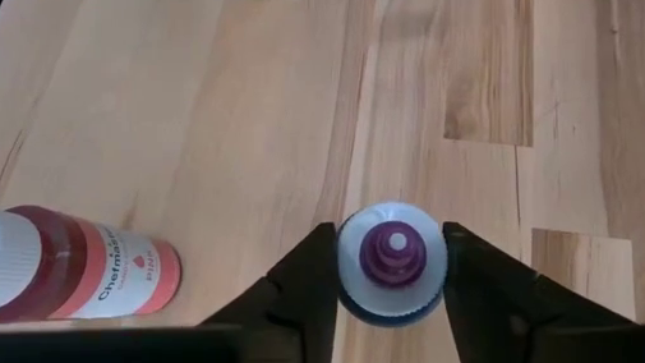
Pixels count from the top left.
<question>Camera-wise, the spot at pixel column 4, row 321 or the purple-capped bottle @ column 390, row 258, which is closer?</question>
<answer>The purple-capped bottle @ column 390, row 258</answer>
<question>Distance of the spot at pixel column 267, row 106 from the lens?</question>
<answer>Approx. 222 millimetres</answer>
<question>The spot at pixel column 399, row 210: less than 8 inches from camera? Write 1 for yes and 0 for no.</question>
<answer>1</answer>
